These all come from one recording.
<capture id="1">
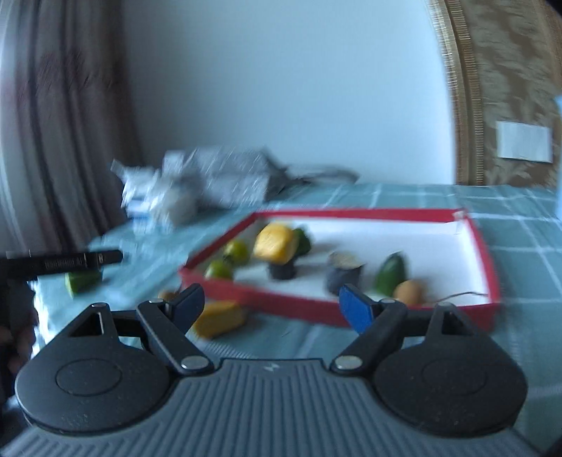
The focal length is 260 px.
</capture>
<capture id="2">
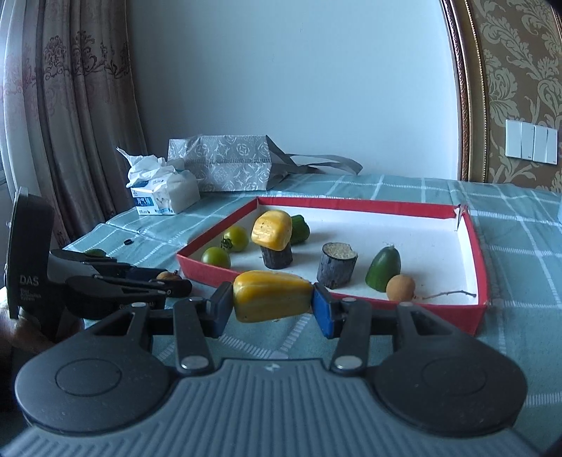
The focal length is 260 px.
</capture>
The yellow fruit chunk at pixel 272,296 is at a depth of twelve centimetres.
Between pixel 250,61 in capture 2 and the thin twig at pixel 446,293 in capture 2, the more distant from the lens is pixel 250,61 in capture 2.
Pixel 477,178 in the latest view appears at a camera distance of forty-eight centimetres.
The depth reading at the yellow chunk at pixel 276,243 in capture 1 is twenty-five centimetres.
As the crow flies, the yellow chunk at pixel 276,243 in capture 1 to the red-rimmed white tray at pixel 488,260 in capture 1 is twenty-one centimetres.
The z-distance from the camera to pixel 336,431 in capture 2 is four centimetres.
